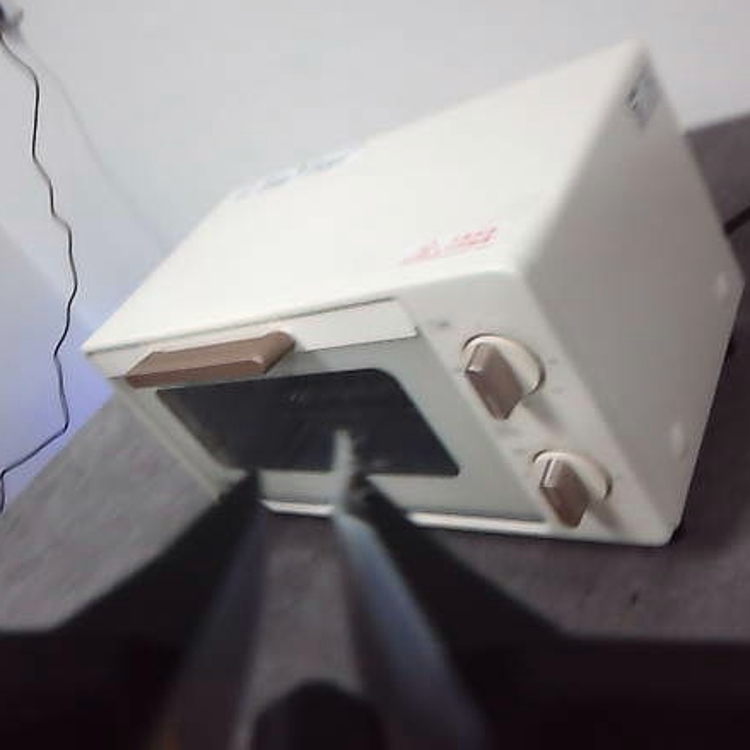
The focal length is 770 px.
Moving straight along its axis, the tool tip reaches the level of the oven @ (482, 221) after 9 inches.
Centering the tool tip on the oven @ (482, 221) calls for a sideways translation of 3 inches to the right.
